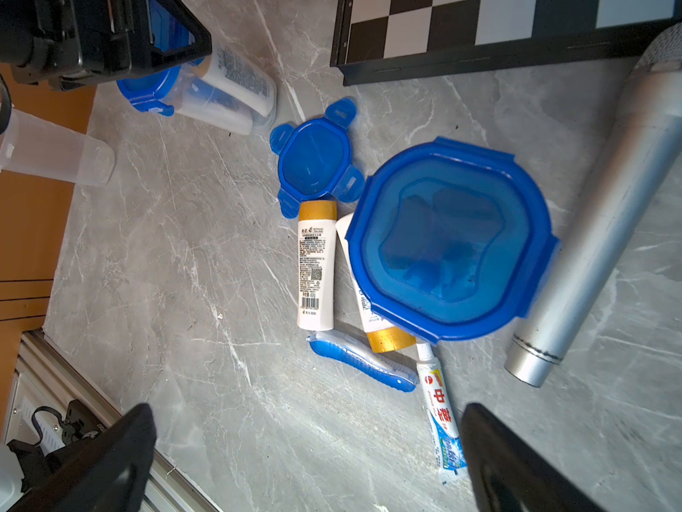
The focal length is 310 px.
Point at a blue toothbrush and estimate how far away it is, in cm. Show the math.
Position in the image: (358, 359)
Endpoints: (310, 334), (417, 382)
Span in pixels = sqrt((417 - 310)^2 + (382 - 334)^2) = 117 px
Real span: about 10.5 cm
Depth = focal length * real span / span in pixels = 310 * 10.5 / 117 = 27.8 cm
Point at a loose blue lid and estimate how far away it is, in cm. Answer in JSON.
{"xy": [317, 155], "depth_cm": 32.9}
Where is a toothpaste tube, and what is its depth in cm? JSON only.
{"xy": [442, 419], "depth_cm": 25.3}
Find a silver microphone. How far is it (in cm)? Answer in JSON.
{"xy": [643, 187], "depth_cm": 19.3}
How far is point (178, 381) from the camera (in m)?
0.415
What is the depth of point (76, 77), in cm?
20.1
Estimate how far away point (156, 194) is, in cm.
45.9
